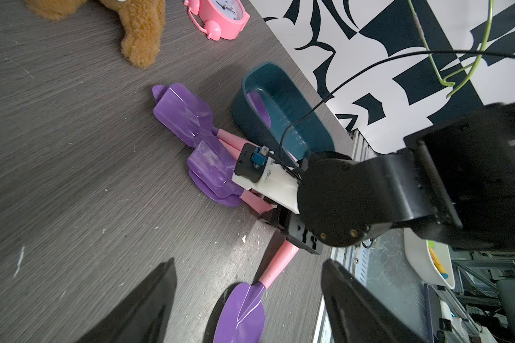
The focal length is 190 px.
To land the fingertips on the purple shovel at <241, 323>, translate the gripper 5 millimeters to the left, 205 millimeters down and 77 millimeters forward.
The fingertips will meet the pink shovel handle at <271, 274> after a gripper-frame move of 41 millimeters to the right, 181 millimeters down and 126 millimeters forward.
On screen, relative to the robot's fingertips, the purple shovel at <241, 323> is lower.
